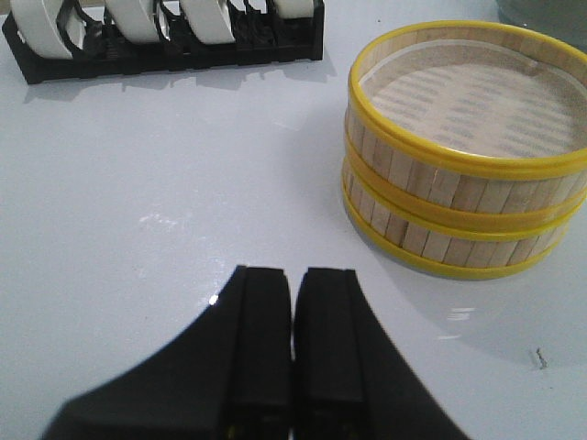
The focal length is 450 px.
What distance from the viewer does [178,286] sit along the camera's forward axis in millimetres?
390

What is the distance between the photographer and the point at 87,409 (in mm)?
63

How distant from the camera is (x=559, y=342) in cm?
35.5

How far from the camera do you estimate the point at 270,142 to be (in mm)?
526

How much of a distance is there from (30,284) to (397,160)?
1.067ft

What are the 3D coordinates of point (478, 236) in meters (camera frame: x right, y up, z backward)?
(0.144, -0.029, -0.353)

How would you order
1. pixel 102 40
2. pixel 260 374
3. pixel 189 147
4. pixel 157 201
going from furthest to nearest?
pixel 102 40 > pixel 189 147 > pixel 157 201 > pixel 260 374

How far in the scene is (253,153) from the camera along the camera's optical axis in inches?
20.14

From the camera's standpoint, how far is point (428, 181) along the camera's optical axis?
33.4cm

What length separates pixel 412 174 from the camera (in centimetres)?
34.0

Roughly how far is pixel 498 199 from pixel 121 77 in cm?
50.8

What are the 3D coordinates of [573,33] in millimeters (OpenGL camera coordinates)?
(393, 234, -636)

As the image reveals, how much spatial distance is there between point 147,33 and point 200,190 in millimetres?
262

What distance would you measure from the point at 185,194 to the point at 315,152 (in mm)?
152

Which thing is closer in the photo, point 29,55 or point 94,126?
point 94,126

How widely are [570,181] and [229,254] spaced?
0.280m

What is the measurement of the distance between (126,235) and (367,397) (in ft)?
1.294

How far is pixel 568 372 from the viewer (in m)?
0.338

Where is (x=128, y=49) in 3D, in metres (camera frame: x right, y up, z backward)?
(-0.224, 0.204, -0.614)

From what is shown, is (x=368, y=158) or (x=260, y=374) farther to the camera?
(x=368, y=158)

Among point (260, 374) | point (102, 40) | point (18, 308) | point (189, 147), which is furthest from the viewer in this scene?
point (102, 40)

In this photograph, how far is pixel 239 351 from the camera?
0.080 metres

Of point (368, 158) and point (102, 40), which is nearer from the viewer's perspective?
point (368, 158)
